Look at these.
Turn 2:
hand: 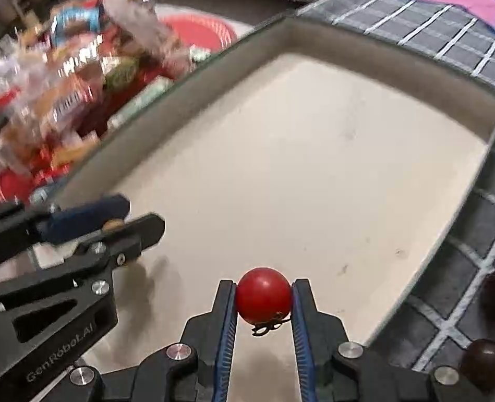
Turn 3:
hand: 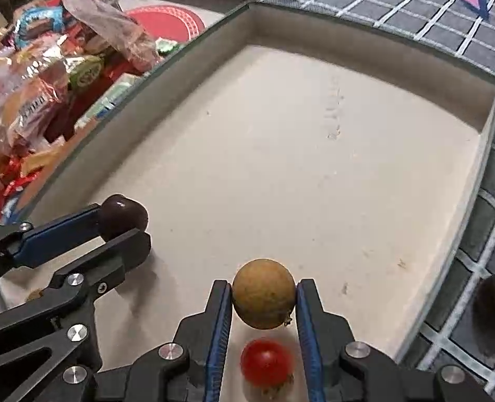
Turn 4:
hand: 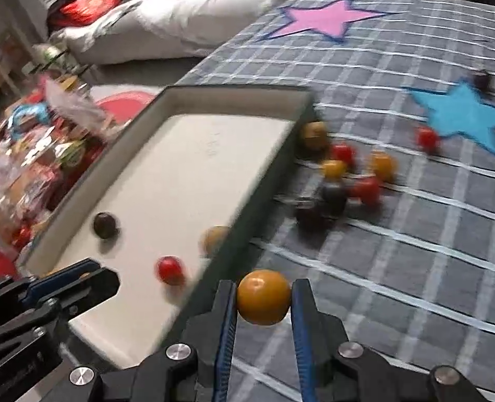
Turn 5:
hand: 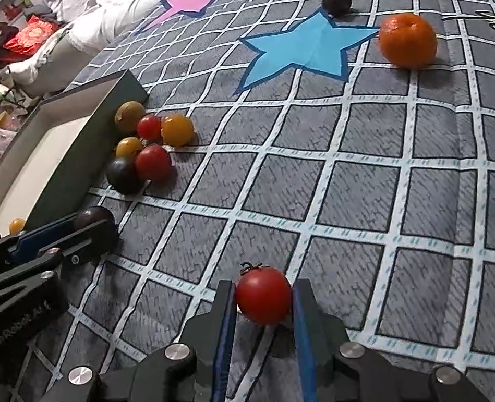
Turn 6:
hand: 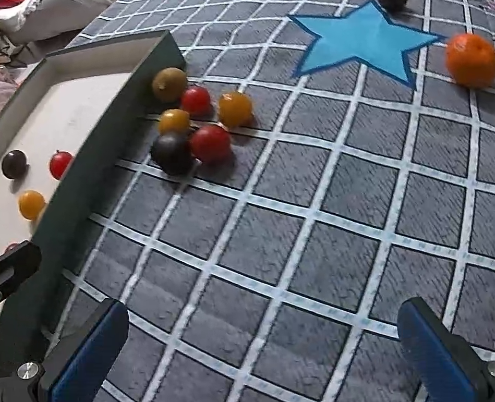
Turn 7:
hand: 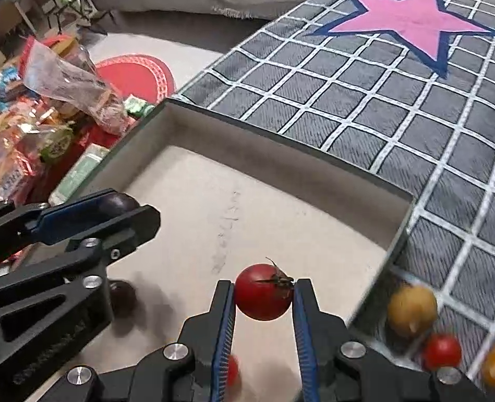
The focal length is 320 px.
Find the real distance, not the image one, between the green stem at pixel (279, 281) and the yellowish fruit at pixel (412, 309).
7.2 cm

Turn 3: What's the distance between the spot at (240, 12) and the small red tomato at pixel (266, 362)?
25.1 cm

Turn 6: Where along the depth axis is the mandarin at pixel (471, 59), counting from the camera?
14.9 cm

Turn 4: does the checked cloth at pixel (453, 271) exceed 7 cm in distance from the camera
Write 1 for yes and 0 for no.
1

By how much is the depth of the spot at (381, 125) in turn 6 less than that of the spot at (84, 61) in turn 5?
139.5 cm

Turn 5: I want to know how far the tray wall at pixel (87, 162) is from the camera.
23.4 cm

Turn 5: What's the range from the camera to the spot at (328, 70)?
20.2 cm

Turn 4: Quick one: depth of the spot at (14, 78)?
365.3 cm

